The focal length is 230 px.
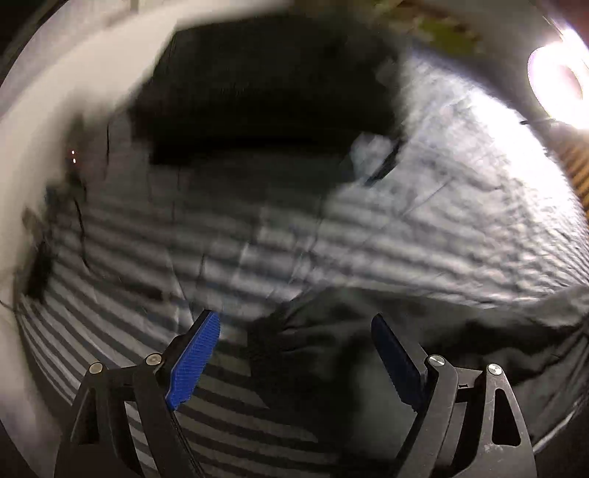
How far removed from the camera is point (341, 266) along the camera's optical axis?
183 mm

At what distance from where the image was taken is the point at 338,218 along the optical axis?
7.68 inches

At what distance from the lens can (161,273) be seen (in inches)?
7.10

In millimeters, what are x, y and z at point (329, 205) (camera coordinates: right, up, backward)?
(31, 40, -198)

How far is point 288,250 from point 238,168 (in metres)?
0.100

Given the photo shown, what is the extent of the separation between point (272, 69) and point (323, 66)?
4.0cm

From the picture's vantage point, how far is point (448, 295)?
0.171 metres

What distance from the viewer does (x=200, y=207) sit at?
0.202 metres

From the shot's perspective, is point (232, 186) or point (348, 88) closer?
point (348, 88)

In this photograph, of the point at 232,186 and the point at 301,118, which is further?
the point at 232,186

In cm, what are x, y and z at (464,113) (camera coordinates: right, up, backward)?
(28.3, 23.0, -24.4)

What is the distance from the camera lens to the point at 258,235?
0.192 meters

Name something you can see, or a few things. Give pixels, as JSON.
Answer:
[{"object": "pants", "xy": [423, 342]}]

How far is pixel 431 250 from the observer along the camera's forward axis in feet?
0.603

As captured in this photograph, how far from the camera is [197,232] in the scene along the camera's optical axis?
0.194 meters

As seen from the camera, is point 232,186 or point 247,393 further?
point 232,186

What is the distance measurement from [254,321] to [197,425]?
0.112 meters

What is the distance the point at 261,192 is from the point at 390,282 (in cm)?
14.1
